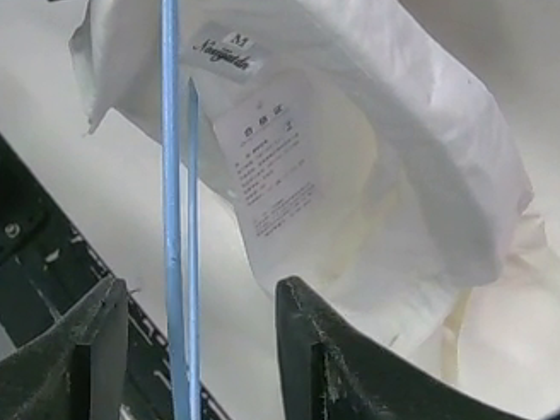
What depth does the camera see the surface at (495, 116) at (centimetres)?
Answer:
Somewhere near 29.6 centimetres.
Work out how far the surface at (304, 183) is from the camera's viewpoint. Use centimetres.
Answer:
Its depth is about 35.2 centimetres.
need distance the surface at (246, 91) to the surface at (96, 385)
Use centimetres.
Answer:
~19.2 centimetres
